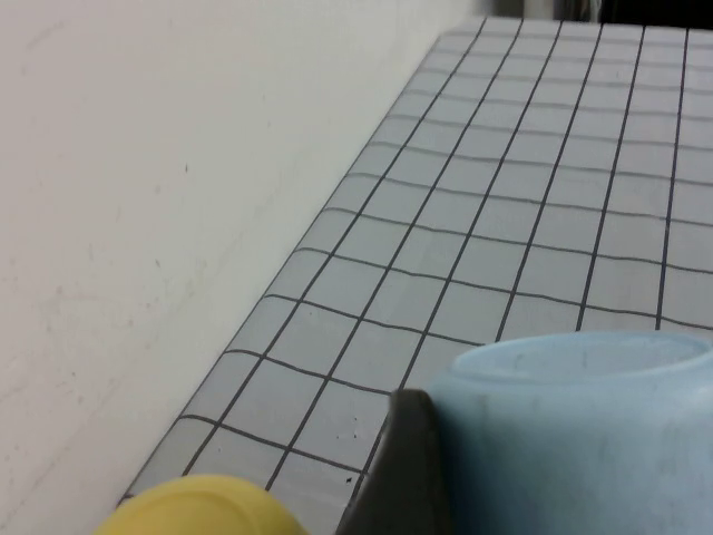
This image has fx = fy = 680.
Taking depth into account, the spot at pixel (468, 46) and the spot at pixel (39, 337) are 65.2 cm apart.
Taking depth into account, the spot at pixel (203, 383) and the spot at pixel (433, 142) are 33.6 cm apart.
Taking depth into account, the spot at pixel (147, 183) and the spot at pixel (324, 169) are 19.9 cm apart.
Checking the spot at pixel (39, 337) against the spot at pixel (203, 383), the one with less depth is the spot at pixel (39, 337).
